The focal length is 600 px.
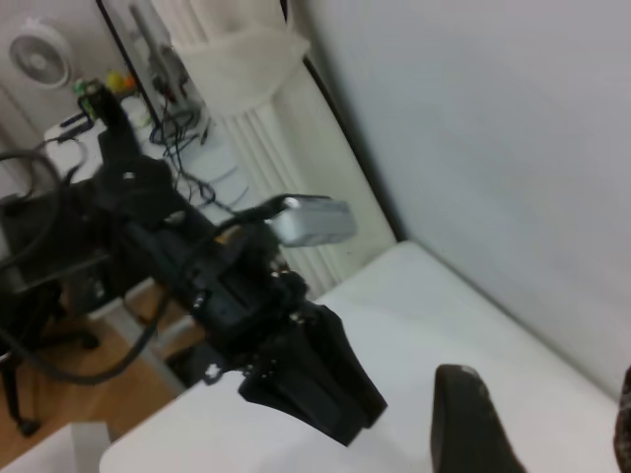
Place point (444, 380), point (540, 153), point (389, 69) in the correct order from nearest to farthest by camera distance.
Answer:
point (444, 380) < point (540, 153) < point (389, 69)

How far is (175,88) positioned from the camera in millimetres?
1663

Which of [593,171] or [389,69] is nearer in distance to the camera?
[593,171]

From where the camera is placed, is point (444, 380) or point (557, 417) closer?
point (444, 380)

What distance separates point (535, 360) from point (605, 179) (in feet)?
1.088

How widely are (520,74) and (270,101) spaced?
1.150 ft

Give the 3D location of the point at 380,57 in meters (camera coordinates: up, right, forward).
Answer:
(0.188, 0.071, 0.613)

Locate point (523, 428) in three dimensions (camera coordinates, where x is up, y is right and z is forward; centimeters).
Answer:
(-19.7, 22.5, 63.8)

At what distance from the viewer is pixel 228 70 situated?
0.691 metres

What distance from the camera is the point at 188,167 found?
4.873 ft

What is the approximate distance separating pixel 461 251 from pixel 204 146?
94.5cm

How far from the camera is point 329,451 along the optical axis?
0.722 metres

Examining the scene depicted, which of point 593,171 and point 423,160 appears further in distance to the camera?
point 423,160

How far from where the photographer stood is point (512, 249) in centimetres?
62.1

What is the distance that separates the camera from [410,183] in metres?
0.759

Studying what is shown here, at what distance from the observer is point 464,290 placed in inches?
31.89

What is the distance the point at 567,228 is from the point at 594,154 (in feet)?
0.343

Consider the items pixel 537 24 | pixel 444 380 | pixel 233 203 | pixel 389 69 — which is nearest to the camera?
pixel 444 380

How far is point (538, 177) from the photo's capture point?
1.614 feet

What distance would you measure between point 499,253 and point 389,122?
0.633 ft

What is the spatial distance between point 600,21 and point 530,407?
1.456ft

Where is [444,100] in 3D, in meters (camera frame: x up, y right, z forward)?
(0.130, 0.122, 0.550)

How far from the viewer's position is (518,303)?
695 mm
